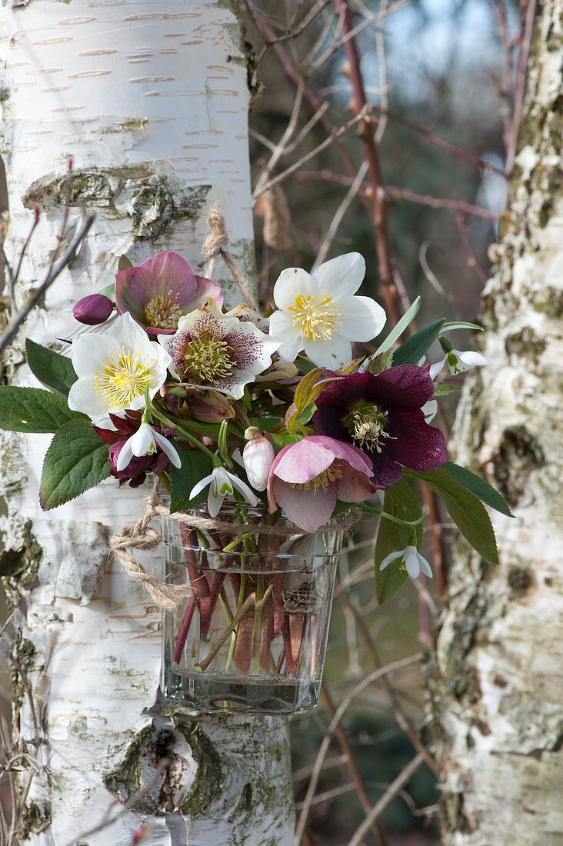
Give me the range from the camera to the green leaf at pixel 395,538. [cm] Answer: 56.4
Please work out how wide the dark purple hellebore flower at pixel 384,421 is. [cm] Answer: 6.6
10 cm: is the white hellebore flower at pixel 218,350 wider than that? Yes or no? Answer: No
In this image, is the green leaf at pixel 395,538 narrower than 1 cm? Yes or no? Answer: No
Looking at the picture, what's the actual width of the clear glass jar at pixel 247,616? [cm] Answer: 8.1
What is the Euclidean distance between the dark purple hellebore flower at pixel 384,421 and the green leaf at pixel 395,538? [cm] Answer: 7.8
